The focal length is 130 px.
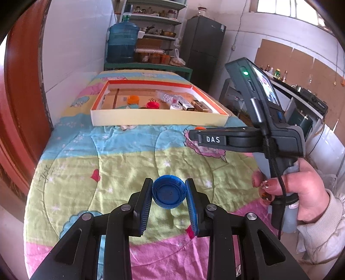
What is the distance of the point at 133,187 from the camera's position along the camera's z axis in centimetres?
15.1

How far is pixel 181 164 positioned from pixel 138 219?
134 millimetres

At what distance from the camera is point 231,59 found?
1808mm

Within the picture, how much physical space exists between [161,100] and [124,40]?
38.20 inches

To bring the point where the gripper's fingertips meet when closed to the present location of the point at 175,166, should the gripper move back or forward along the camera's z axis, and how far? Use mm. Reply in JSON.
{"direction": "forward", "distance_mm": 59}

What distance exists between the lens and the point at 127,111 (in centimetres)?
22.2

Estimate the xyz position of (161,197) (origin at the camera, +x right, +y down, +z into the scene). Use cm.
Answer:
(-0.7, 4.3, 11.1)

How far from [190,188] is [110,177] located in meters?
0.11

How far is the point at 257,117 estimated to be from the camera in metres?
0.10

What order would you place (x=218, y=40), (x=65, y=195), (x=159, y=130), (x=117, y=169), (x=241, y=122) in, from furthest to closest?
1. (x=218, y=40)
2. (x=241, y=122)
3. (x=159, y=130)
4. (x=117, y=169)
5. (x=65, y=195)

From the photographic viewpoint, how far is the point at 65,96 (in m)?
0.24

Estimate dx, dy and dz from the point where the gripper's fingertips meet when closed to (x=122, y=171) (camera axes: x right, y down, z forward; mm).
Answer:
(-62, -4, 35)

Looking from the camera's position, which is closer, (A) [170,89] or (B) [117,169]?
(B) [117,169]

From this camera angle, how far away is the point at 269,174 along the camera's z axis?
116 mm

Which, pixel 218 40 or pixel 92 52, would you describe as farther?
pixel 218 40

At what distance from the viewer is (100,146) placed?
0.19 m

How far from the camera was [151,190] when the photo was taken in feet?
0.34

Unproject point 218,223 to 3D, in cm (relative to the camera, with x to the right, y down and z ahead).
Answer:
(2.5, 3.9, 5.8)

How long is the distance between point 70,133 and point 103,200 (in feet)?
0.51

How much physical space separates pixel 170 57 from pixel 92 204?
4.492 ft

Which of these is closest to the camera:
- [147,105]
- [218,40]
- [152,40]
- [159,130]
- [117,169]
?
[117,169]

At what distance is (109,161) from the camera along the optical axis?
171mm

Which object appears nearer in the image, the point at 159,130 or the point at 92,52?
the point at 159,130

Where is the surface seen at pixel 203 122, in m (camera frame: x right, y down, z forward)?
(0.073, -0.057, 0.287)

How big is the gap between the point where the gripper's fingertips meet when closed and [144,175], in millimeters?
50

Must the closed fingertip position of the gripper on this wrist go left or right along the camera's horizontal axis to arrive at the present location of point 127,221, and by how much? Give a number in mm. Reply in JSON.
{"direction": "left", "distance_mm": 24}

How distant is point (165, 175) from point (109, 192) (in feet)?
0.25
